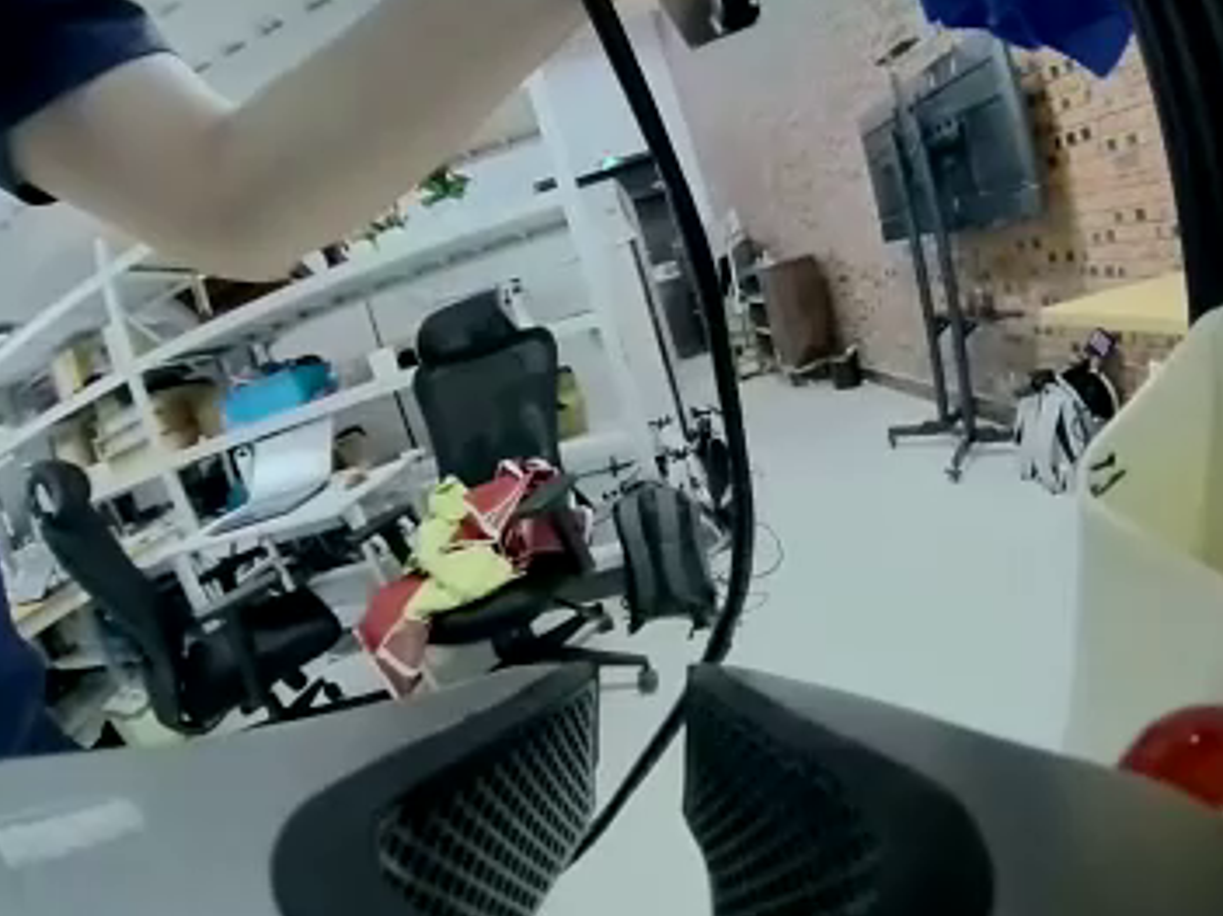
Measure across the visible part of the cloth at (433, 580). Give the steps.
Physical size: about 65.3 cm
Opposite edges: (364, 647), (551, 469)
Size in pixels = sqrt((551 - 364)^2 + (647 - 469)^2) = 258 px
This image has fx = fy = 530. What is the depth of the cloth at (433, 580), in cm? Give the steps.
Distance from the camera = focal length * physical size / size in pixels = 530 * 65.3 / 258 = 134.1 cm
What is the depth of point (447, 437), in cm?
153.7
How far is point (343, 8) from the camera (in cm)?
184.3
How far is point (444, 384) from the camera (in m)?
1.530
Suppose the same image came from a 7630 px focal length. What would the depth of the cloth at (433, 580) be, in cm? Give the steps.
Distance from the camera = focal length * physical size / size in pixels = 7630 * 65.3 / 258 = 1931.2 cm
